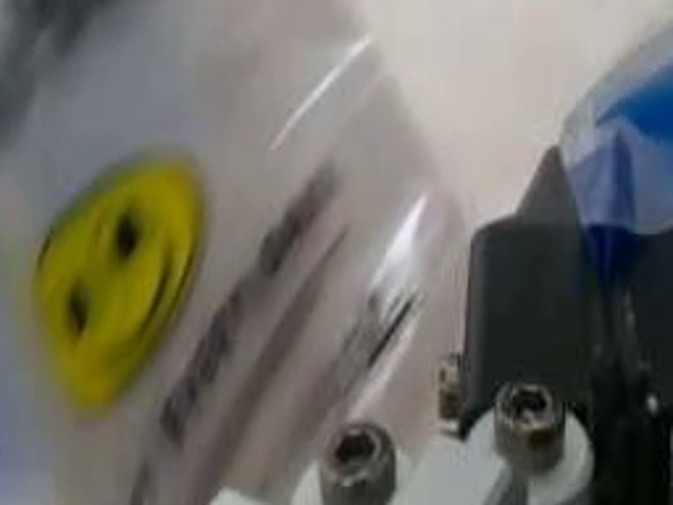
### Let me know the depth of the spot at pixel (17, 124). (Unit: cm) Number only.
39.5

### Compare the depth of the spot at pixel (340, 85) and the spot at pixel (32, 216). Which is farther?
spot at pixel (340, 85)

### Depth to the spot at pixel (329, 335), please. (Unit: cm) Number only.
47.8

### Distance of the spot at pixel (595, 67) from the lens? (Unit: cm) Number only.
64.9

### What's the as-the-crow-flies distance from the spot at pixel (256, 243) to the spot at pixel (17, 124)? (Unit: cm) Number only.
11.8

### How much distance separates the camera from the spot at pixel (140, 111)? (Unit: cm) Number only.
42.0

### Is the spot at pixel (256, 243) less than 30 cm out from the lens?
Nope

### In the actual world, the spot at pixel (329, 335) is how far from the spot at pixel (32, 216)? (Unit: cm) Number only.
15.5

